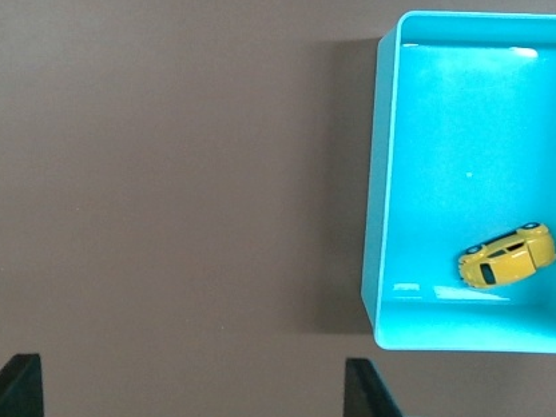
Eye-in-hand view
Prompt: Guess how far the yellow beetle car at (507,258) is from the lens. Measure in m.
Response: 0.555 m

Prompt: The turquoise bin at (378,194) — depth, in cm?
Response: 51.0 cm

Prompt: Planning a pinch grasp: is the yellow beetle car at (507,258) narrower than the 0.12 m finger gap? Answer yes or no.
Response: Yes

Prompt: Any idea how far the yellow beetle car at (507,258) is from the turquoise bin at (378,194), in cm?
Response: 17.3 cm

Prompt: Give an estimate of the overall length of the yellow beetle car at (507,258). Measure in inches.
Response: 4.0 in

